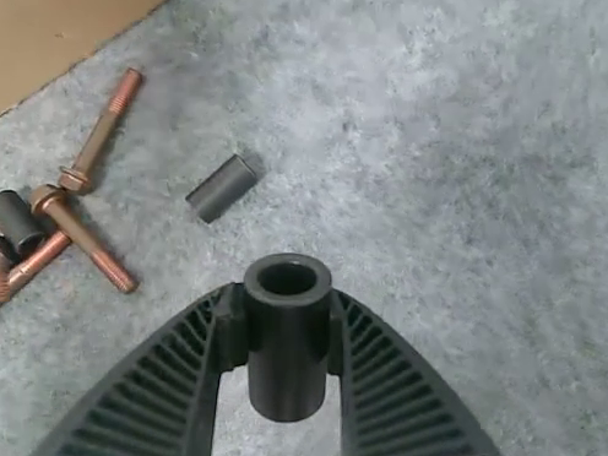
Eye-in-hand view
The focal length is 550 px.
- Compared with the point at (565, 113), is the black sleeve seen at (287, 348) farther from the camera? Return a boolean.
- false
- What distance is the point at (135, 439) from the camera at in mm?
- about 82 millimetres
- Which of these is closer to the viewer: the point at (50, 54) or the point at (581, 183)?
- the point at (581, 183)
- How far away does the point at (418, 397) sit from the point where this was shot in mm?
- about 94 millimetres
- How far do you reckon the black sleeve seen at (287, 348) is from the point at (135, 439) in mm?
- about 42 millimetres
